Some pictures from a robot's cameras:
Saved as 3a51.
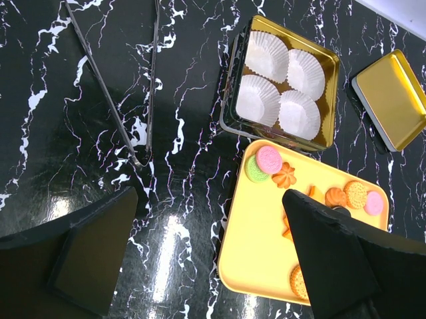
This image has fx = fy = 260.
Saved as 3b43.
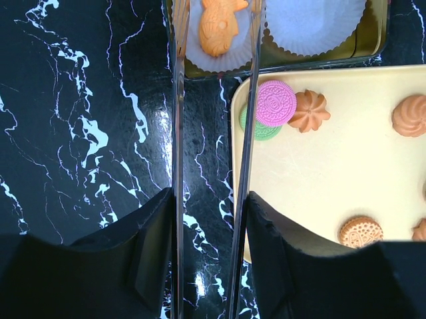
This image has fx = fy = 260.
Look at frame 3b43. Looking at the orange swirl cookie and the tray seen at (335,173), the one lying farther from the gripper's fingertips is the orange swirl cookie.
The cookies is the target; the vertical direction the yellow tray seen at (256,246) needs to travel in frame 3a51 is up.
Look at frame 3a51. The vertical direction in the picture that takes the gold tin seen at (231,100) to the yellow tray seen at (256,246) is down.
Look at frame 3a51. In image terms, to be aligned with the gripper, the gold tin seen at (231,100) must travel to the left.
